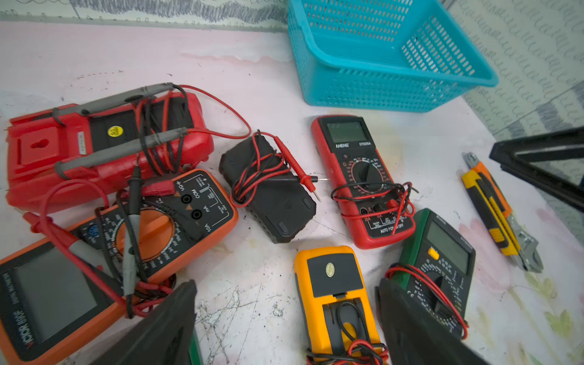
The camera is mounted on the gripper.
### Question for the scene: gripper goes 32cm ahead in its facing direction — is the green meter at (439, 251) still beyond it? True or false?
false

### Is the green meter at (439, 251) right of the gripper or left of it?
right

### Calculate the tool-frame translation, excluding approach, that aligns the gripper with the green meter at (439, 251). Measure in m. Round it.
0.20m to the right, 0.11m down

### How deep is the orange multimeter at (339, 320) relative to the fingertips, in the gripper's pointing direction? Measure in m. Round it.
about 0.05m

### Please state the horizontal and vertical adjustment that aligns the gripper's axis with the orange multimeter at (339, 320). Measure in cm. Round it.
5cm to the right, 11cm down

